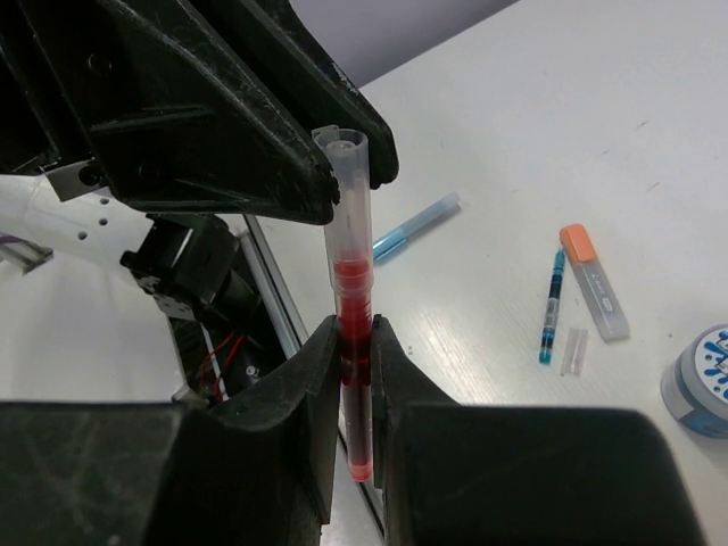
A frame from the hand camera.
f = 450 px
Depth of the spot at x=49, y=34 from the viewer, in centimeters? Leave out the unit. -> 10.8
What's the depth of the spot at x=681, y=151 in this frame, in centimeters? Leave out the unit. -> 45.8
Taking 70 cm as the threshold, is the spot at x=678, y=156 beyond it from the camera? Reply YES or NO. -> NO
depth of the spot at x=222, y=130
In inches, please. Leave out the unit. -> 3.8
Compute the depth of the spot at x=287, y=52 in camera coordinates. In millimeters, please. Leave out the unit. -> 101
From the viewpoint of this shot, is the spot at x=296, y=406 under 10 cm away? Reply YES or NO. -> YES
